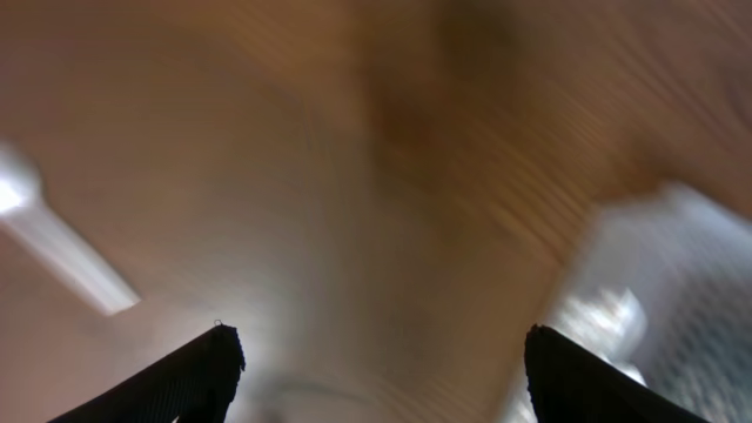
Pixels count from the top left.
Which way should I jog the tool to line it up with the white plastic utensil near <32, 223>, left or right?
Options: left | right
left
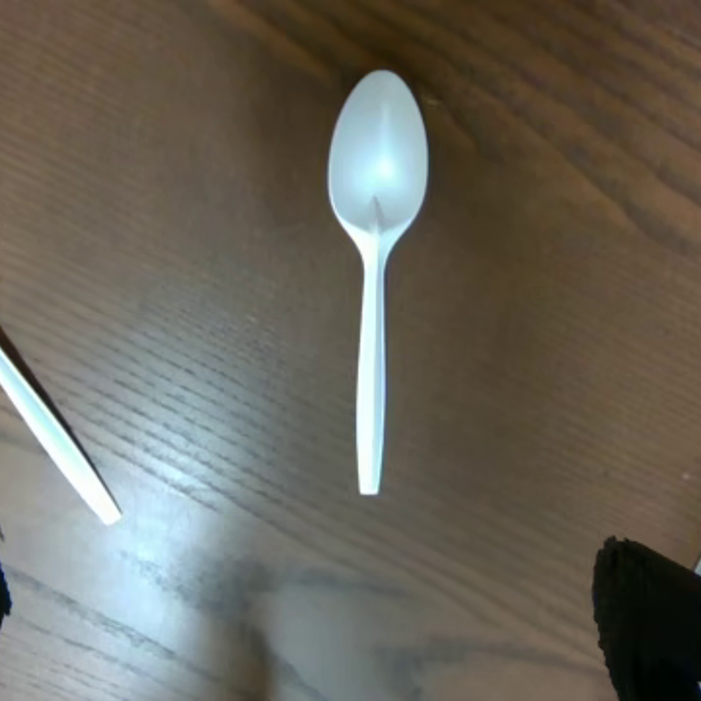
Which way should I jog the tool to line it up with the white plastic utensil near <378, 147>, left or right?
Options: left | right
right
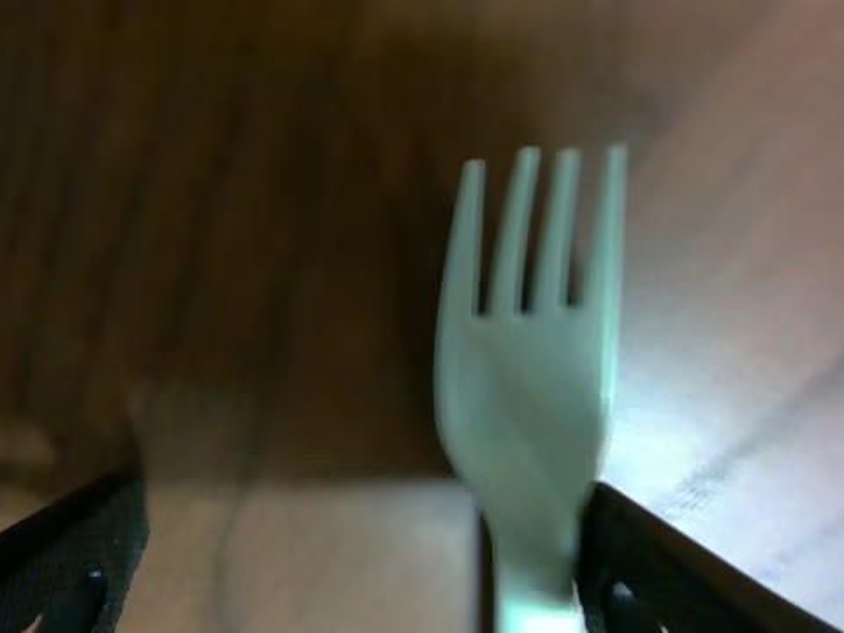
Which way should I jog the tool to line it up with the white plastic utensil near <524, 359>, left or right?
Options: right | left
right
